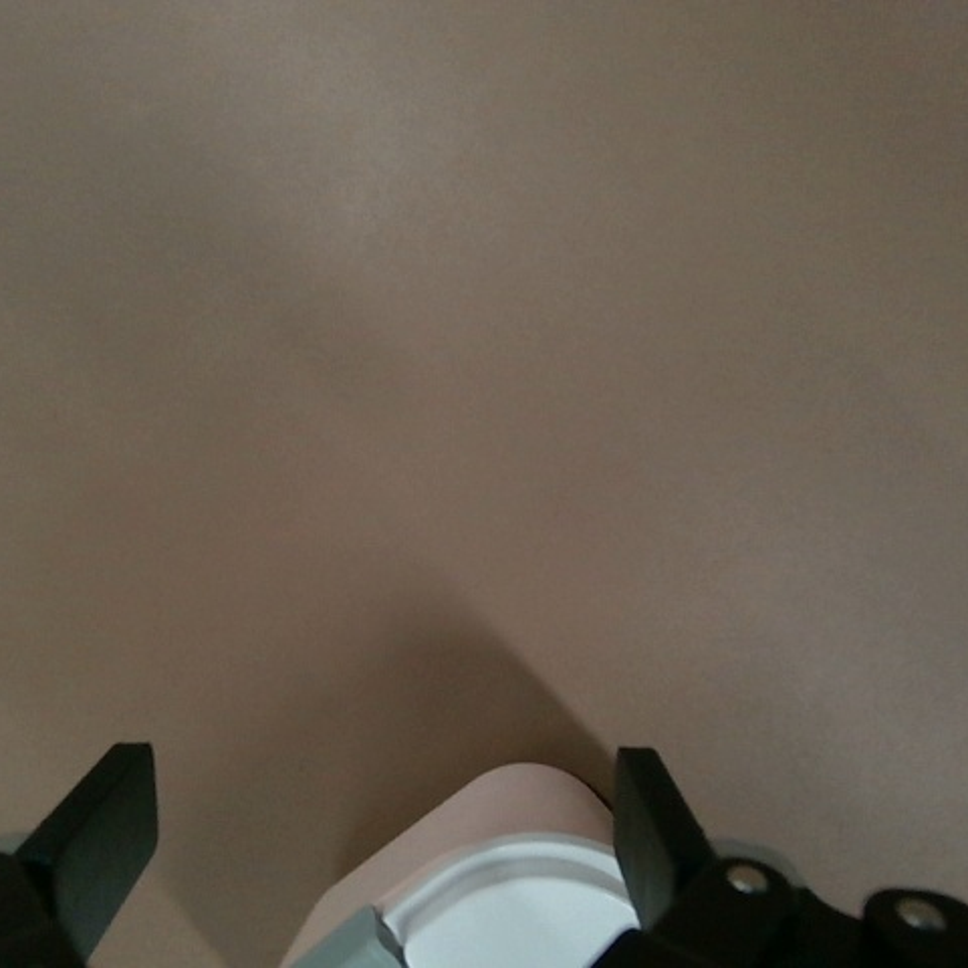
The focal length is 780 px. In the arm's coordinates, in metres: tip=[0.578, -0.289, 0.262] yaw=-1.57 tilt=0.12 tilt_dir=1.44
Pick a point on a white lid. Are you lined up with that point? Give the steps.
White lid: at (529, 898)
Going straight down, the gripper lands at: (471, 571)
Error right in the image ≈ 0.030 m
Error up in the image ≈ -0.090 m
Image right, in the arm's axes = (cos(yaw), sin(yaw)) = (cos(-1.57), sin(-1.57)) = (0.001, -1.000)
Image up, in the arm's axes = (-sin(yaw), cos(yaw)) = (1.000, 0.001)
Move = error right × image right + error up × image up = 0.030 × (0.001, -1.000) + (-0.090) × (1.000, 0.001) = (-0.090, -0.030) m
New position = tip + move = (0.578, -0.289) + (-0.090, -0.030) = (0.488, -0.319) m
Length of the move = √((-0.090)² + (-0.030)²) = 0.095 m
Lined up (within 0.02 m)? 0.095 ≥ 0.02, so no
